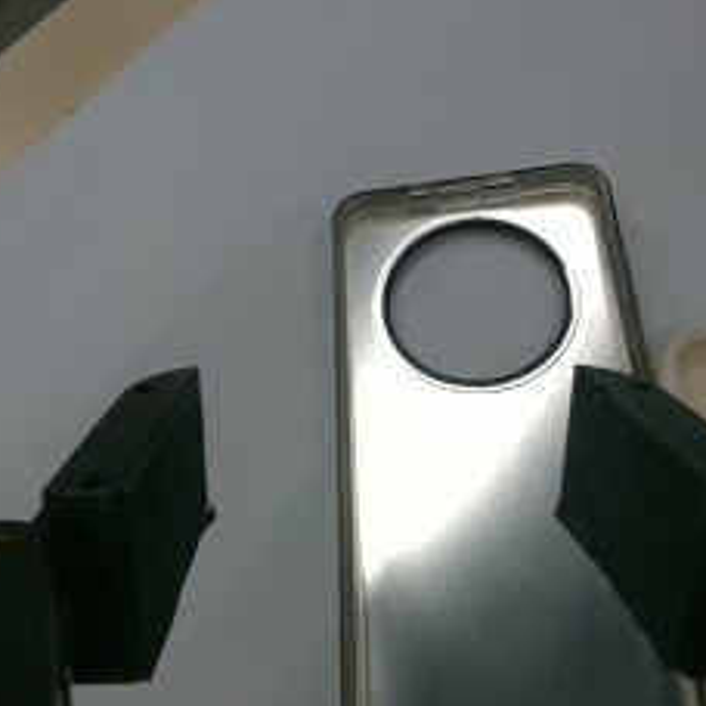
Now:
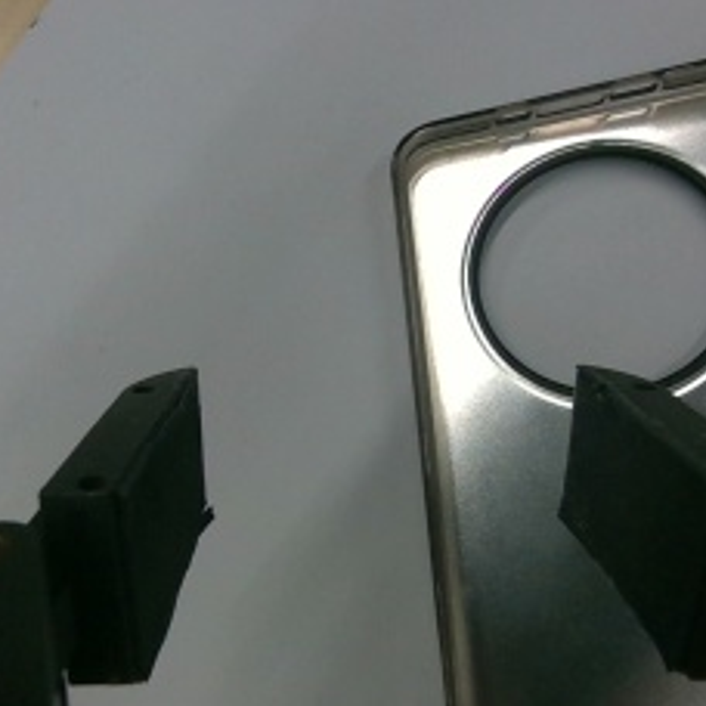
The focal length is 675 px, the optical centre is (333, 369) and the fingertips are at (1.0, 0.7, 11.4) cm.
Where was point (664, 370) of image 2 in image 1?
[512, 372]
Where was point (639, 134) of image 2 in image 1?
[505, 215]
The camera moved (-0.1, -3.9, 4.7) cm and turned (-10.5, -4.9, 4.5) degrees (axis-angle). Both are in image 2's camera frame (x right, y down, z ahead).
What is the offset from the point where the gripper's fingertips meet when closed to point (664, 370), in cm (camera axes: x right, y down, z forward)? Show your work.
In image 1: (512, 372)
Lens distortion: small
Without the rotation = (512, 372) rotated by (10.5, 4.9, -4.5) degrees = (574, 228)
Shift in y = 228 - 370 = -142 px
Pixels from centre = 228 - 369 = -141 px
Depth = (focal length * move down - pixels from centre * move ahead) / shift = (675 * (-3.9) - (-141) * 4.7) / (-142) = (-2632.5 - (-662.7)) / (-142) = -1969.8 / (-142) = 13.9 cm
Right of the camera = (x - centre x) * depth / focal length = (664 - 333) * 13.9 / 675 = 6.8 cm
Down from the camera = (y - centre y) * depth / focal length = (370 - 369) * 13.9 / 675 = 0.0 cm
From the fingertips = (right, down, depth) - fingertips = (6.8, 0.0, 13.9) - (1.0, 0.7, 11.4) = (5.8, -0.7, 2.5) cm
Between the fingers? no
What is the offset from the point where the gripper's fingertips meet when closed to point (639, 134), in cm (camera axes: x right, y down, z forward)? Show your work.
In image 1: (505, 215)
Lens distortion: small
Without the rotation = (505, 215) rotated by (10.5, 4.9, -4.5) degrees = (562, 54)
Shift in y = 54 - 134 = -80 px
Pixels from centre = 54 - 369 = -315 px
Depth = (focal length * move down - pixels from centre * move ahead) / shift = (675 * (-3.9) - (-315) * 4.7) / (-80) = (-2632.5 - (-1480.5)) / (-80) = -1152 / (-80) = 14.4 cm
Right of the camera = (x - centre x) * depth / focal length = (639 - 333) * 14.4 / 675 = 6.5 cm
Down from the camera = (y - centre y) * depth / focal length = (134 - 369) * 14.4 / 675 = -5.0 cm
From the fingertips = (right, down, depth) - fingertips = (6.5, -5.0, 14.4) - (1.0, 0.7, 11.4) = (5.5, -5.7, 3.0) cm
Between the fingers? no
